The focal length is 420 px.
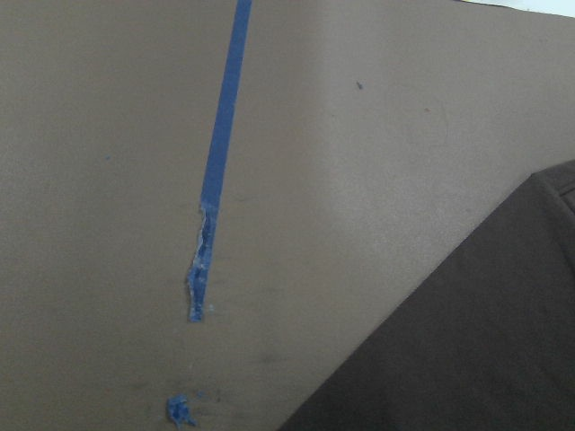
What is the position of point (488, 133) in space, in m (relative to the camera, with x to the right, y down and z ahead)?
(0.121, -0.051, 0.252)

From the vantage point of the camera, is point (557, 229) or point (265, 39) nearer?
point (557, 229)

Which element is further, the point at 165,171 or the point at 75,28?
the point at 75,28

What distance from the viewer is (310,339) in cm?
18.2

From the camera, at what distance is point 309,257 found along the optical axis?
0.20m

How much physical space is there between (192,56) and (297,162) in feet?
0.33

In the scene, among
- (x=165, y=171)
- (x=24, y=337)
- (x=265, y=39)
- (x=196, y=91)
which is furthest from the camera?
(x=265, y=39)

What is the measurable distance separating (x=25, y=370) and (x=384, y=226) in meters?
0.17

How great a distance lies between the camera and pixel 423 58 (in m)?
0.28

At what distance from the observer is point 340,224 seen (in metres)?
0.21

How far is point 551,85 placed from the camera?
0.913 feet

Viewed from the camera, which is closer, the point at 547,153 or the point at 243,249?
the point at 243,249

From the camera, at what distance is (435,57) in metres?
0.28

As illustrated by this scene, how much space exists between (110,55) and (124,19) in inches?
1.36

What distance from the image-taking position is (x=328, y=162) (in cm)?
23.0

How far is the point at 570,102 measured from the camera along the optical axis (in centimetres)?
27.2

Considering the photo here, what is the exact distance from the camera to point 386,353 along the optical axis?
0.599 ft

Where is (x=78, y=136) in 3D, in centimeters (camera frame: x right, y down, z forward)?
(-11.2, -4.4, 22.3)

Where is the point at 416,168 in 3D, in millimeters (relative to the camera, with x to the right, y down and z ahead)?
(72, -28, 234)

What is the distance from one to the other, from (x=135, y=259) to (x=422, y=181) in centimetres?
15.4

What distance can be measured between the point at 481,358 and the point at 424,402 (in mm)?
34

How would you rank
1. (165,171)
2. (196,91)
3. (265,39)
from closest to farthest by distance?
(165,171)
(196,91)
(265,39)
